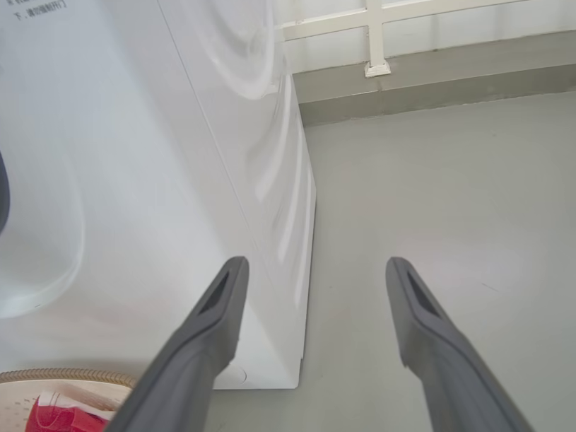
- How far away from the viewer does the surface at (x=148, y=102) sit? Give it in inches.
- around 7.5 inches
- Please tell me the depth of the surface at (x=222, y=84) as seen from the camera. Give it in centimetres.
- around 28.5 centimetres
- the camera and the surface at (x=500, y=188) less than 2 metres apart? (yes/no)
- yes
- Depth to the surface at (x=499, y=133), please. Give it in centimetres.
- around 79.2 centimetres
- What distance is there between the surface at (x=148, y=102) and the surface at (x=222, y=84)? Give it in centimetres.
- around 10.6 centimetres
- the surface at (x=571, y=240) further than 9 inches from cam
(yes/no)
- yes
